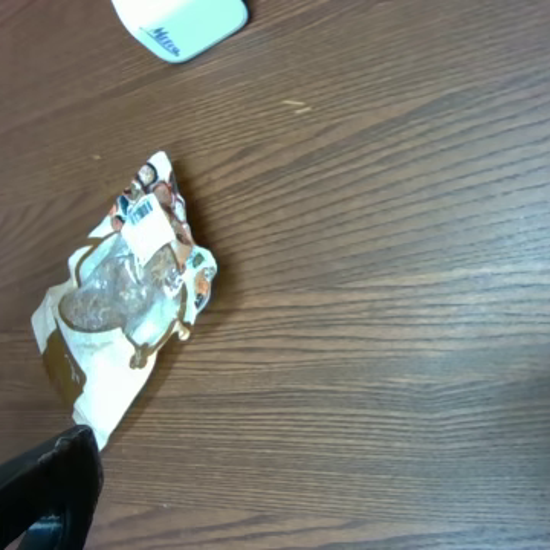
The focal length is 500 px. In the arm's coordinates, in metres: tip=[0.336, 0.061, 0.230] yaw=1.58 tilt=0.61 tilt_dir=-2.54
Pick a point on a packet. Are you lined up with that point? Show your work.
Packet: pixel (130, 300)
Spot straight below the gripper: (478, 351)
Gap right in the picture ≈ -0.269 m
Gap up in the picture ≈ 0.032 m
Picture right, in the arm's axes = (cos(yaw), sin(yaw)) = (cos(1.58), sin(1.58)) = (-0.009, 1.000)
Picture up, in the arm's axes = (-sin(yaw), cos(yaw)) = (-1.000, -0.009)
Move = gap right × picture right + gap up × picture up = -0.269 × (-0.009, 1.000) + 0.032 × (-1.000, -0.009) = (-0.030, -0.269) m
Target = tip + move = (0.336, 0.061) + (-0.030, -0.269) = (0.306, -0.208) m
Distance to move = √((-0.030)² + (-0.269)²) = 0.271 m
Lined up (within 0.02 m)? 0.271 ≥ 0.02, so no
